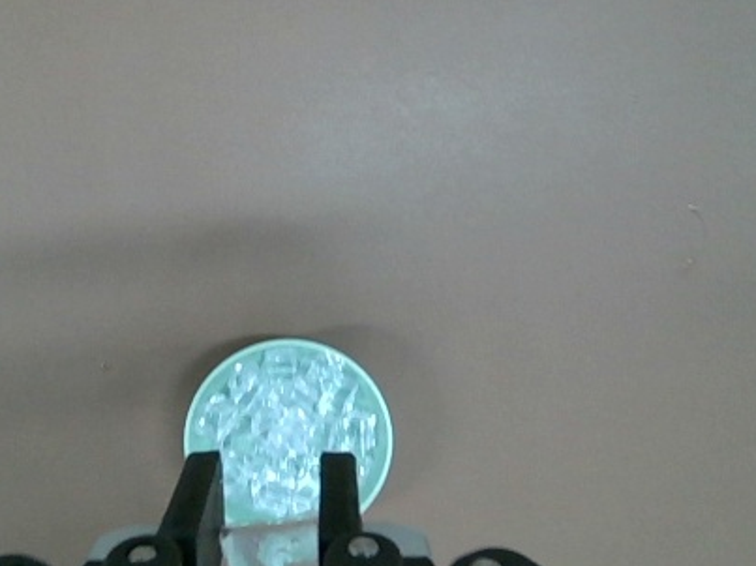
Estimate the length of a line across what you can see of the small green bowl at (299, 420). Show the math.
Physical size ≈ 13.4 cm
Opposite edges: (184, 447), (387, 412)
Size in pixels = √((387 − 184)² + (447 − 412)²) = 206 px
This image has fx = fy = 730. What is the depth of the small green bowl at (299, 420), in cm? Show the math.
Depth = focal length × physical size / size in pixels = 730 × 13.4 / 206 = 47.5 cm
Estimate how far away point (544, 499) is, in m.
0.525
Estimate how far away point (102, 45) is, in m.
0.495
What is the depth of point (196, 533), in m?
0.127
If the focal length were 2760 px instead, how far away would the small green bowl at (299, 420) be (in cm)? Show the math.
Depth = focal length × physical size / size in pixels = 2760 × 13.4 / 206 = 179.5 cm
